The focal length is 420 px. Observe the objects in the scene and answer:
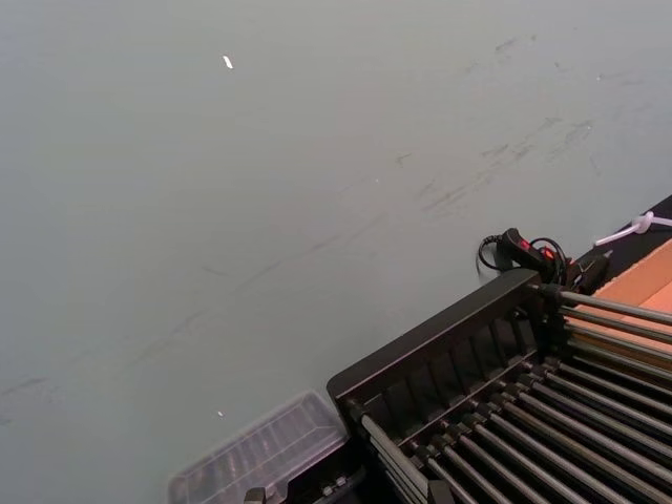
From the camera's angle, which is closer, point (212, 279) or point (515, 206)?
point (212, 279)

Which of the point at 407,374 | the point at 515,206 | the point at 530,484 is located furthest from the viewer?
the point at 515,206

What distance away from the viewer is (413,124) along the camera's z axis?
1.431 ft

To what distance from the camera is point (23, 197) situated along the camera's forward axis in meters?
0.335

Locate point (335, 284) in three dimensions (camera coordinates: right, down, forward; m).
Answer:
(-0.004, 0.034, 0.442)

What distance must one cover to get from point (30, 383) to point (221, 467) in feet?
0.632

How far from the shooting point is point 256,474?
385 millimetres

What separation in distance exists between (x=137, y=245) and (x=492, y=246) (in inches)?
15.44

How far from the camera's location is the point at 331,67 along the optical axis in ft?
1.260

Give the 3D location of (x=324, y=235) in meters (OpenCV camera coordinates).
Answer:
(-0.015, -0.017, 0.426)

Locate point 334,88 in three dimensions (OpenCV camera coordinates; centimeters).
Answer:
(-0.5, -15.4, 39.1)

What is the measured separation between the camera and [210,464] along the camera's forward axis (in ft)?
1.397

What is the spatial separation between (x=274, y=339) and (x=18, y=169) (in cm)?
26.7

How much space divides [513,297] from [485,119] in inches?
8.05

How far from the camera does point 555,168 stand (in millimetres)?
522

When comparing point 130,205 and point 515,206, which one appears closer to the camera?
point 130,205

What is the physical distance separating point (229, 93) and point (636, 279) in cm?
45.9

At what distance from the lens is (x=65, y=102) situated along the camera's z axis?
326mm

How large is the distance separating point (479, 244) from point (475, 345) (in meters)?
0.143

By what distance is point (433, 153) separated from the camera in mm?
453

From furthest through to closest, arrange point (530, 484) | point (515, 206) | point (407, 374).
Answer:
point (515, 206) → point (407, 374) → point (530, 484)

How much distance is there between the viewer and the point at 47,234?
34.7cm
